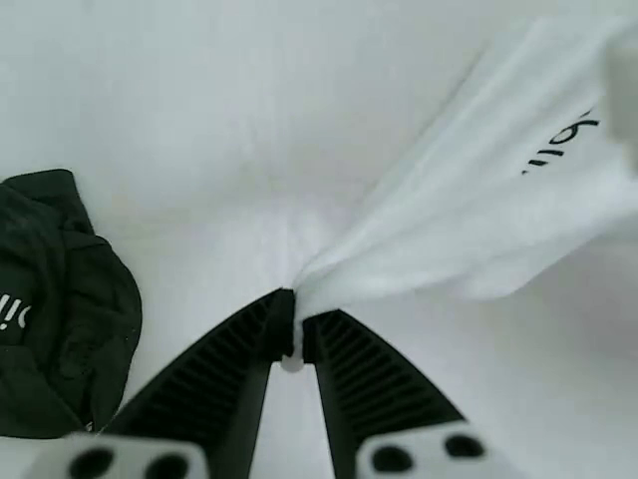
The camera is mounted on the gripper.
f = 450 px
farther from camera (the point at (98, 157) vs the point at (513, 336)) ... The point at (98, 157).
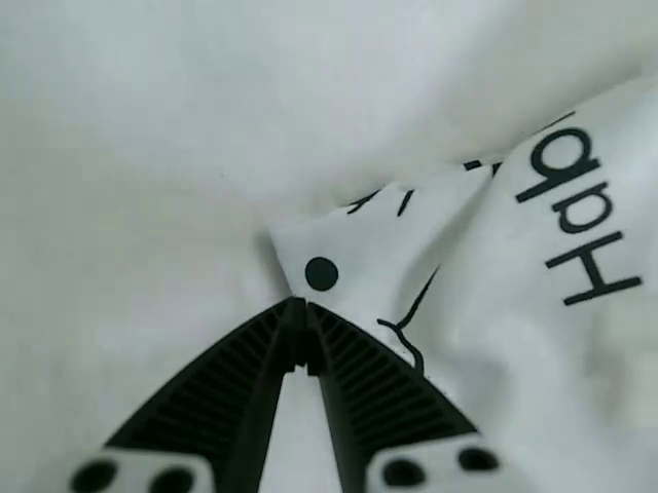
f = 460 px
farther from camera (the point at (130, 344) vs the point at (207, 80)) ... The point at (130, 344).
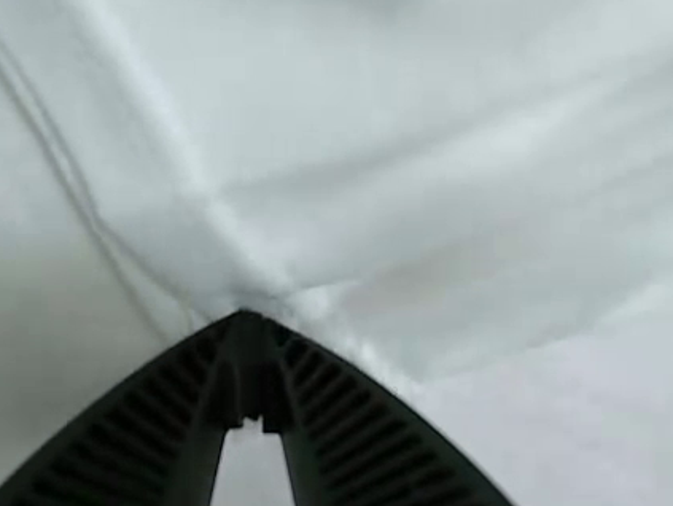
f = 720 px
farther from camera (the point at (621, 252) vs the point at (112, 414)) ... The point at (621, 252).
